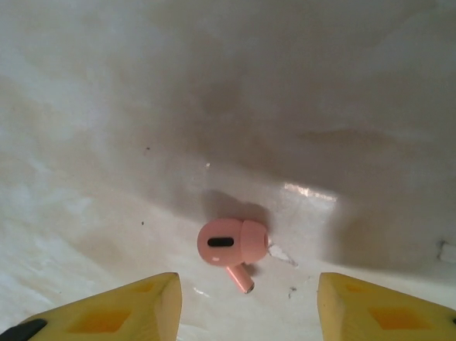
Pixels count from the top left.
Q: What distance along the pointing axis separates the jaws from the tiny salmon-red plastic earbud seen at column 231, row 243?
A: About 6 mm, forward only.
